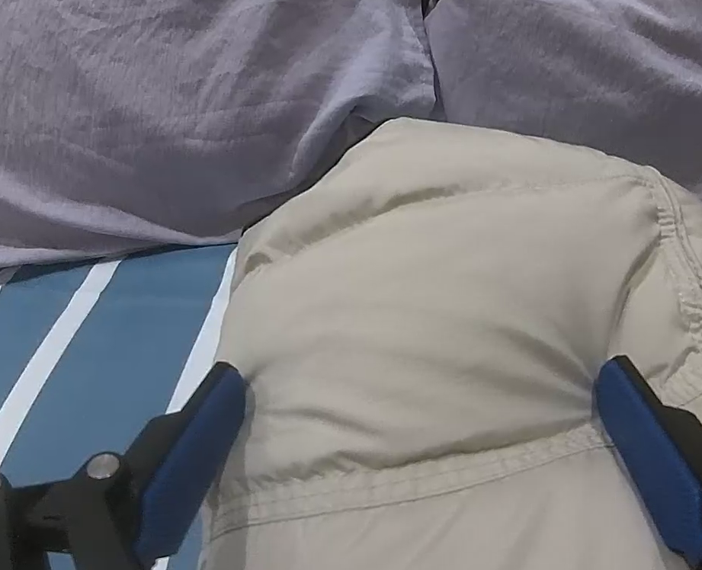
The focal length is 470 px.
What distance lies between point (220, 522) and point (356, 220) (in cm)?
9.2

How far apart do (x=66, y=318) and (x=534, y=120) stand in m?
0.370

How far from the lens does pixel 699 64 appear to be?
9.45 inches

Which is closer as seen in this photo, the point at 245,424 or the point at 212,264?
the point at 245,424

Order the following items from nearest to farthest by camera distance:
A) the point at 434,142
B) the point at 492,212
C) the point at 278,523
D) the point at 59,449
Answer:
the point at 278,523 < the point at 492,212 < the point at 434,142 < the point at 59,449

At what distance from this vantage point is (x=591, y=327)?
110mm

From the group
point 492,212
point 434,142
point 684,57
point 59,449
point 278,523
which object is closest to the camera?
point 278,523

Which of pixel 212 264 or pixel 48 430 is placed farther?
pixel 212 264

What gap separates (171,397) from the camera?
24.6 cm

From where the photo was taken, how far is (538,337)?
0.345ft

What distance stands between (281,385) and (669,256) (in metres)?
0.118

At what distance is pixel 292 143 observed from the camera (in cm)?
32.5

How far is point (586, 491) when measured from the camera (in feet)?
0.283

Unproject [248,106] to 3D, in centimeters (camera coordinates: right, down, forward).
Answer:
(-7.5, -12.3, 30.8)

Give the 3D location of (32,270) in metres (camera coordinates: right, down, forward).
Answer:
(-0.297, -0.005, 0.361)

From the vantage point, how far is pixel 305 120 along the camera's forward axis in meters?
0.319

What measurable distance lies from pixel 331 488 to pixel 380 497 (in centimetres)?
1.1

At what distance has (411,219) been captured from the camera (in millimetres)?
128

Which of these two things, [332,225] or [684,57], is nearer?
[332,225]

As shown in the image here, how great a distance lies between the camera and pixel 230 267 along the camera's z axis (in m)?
0.336

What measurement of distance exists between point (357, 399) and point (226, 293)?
0.743ft

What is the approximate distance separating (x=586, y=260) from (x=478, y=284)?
0.109ft

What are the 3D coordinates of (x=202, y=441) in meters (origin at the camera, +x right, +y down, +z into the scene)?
(-0.032, 0.033, 0.092)
